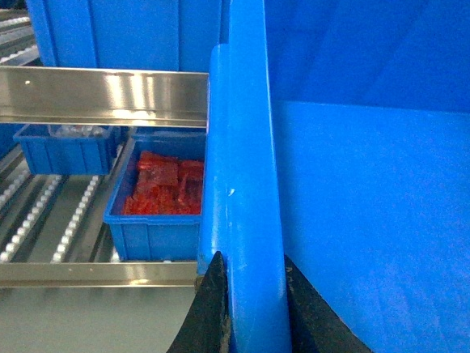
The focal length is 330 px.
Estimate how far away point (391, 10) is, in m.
0.227
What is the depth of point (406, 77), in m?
0.299
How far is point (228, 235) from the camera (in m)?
0.089
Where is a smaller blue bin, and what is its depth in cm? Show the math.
Position in the image: (50, 155)
Endpoints: (22, 149), (115, 151)
Apparent size = sqrt((115 - 22)**2 + (151 - 149)**2) = 93 px
Real size ~ 30.0 cm
Distance = focal length * real size / apparent size = 330 * 30.0 / 93 = 106.5 cm
